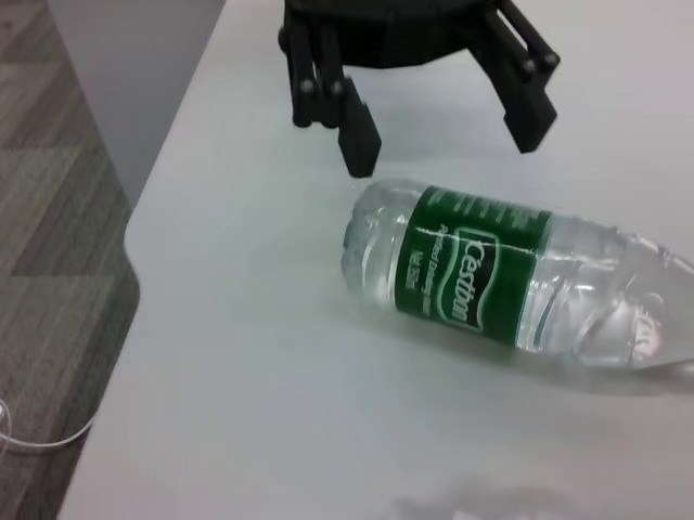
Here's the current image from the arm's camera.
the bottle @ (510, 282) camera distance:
26.2 cm
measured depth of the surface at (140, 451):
27.1 cm
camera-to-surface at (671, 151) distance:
39.3 cm
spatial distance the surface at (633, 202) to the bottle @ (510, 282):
14.2 cm
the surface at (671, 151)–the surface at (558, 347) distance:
19.2 cm
